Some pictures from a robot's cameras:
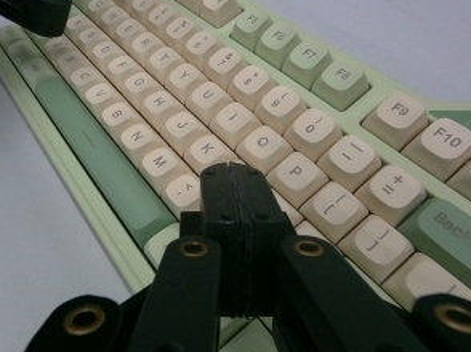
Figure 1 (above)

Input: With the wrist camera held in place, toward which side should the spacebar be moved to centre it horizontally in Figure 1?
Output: right
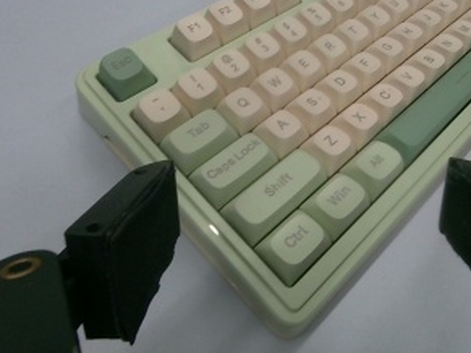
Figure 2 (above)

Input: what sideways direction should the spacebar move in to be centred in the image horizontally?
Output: left
